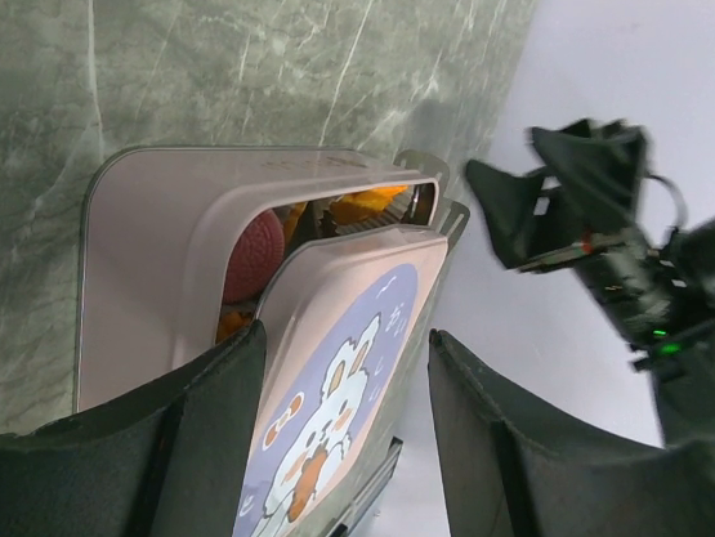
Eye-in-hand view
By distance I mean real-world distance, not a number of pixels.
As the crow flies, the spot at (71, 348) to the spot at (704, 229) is 0.39m.
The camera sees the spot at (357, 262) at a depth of 0.18m.
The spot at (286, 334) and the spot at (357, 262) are 0.04m apart.
